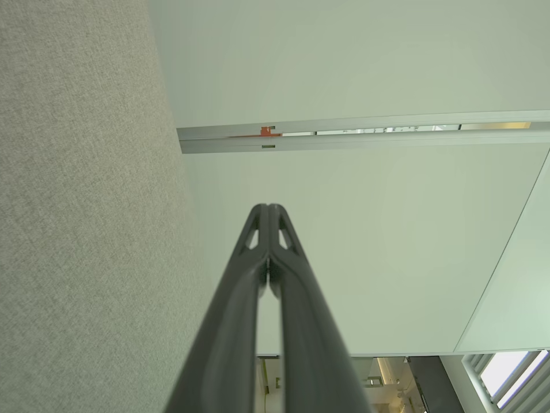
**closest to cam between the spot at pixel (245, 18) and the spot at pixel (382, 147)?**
Looking at the spot at pixel (245, 18) and the spot at pixel (382, 147), the camera sits closer to the spot at pixel (245, 18).

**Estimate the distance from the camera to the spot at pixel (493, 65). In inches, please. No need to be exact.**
The camera sees the spot at pixel (493, 65) at a depth of 25 inches.

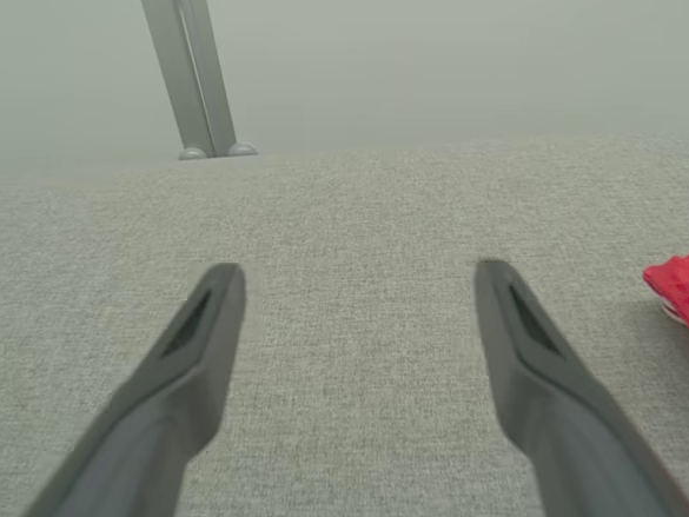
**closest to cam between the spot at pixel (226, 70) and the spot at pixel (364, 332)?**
Looking at the spot at pixel (226, 70) and the spot at pixel (364, 332), the camera sits closer to the spot at pixel (364, 332).

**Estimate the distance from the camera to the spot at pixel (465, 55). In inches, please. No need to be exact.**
The camera sees the spot at pixel (465, 55) at a depth of 26 inches.

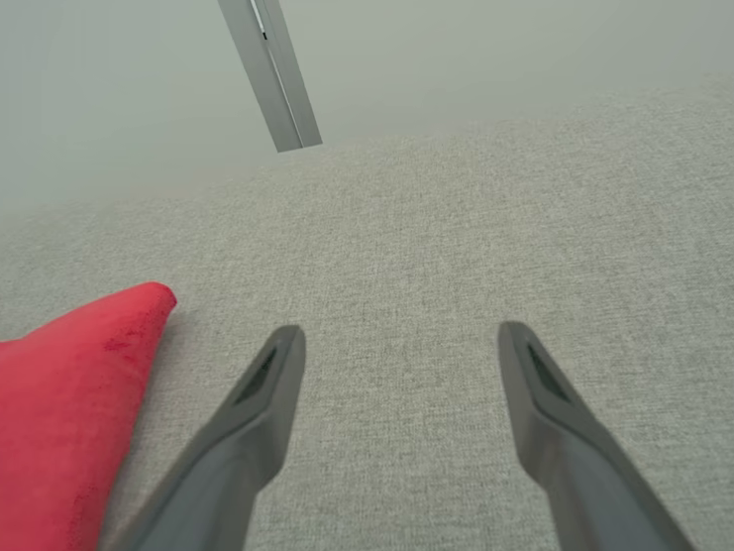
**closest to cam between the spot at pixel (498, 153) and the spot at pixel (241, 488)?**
Looking at the spot at pixel (498, 153) and the spot at pixel (241, 488), the camera sits closer to the spot at pixel (241, 488).

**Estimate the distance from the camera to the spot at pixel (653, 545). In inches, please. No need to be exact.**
The camera sees the spot at pixel (653, 545) at a depth of 2 inches.

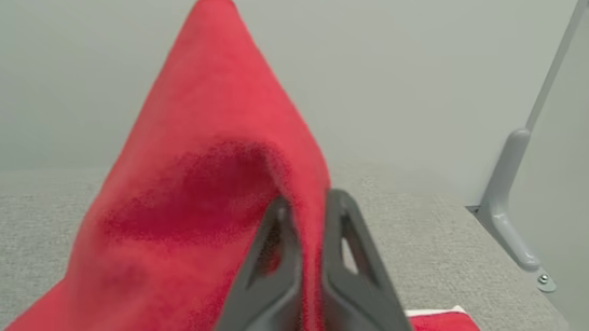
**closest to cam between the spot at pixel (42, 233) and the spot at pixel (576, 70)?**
Looking at the spot at pixel (42, 233) and the spot at pixel (576, 70), the camera sits closer to the spot at pixel (42, 233).

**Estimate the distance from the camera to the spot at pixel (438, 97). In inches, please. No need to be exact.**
The camera sees the spot at pixel (438, 97) at a depth of 32 inches.

